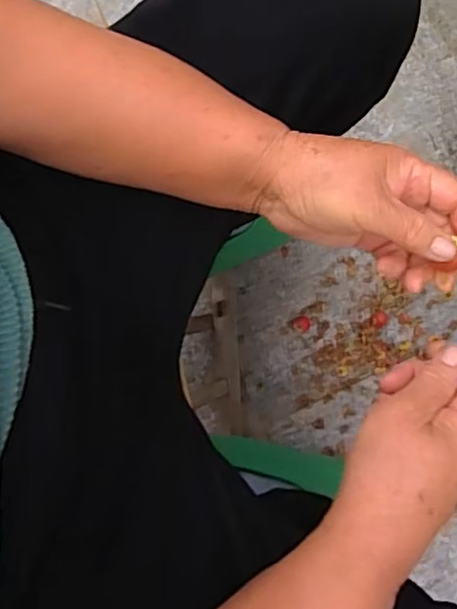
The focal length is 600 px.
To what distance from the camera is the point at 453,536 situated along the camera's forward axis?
0.744 meters

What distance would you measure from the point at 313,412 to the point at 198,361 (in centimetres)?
16.0

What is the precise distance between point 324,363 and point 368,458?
0.482 m

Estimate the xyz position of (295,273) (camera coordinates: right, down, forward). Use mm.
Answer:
(95, -46, 807)

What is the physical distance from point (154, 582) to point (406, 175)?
28.0 cm

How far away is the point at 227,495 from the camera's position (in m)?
0.413

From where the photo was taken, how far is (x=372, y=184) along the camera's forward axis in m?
0.323

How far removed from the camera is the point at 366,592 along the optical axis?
29.6 centimetres

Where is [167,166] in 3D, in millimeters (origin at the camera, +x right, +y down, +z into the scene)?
(-34, -83, 351)

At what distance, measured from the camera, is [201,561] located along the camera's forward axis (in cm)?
40.2

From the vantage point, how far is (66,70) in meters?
0.330

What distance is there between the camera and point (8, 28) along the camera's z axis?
0.327 m

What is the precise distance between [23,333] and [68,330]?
4.6 centimetres

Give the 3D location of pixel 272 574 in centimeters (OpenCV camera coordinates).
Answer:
(2.5, 12.4, 31.7)

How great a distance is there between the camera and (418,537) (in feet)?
0.989

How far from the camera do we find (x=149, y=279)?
0.431m
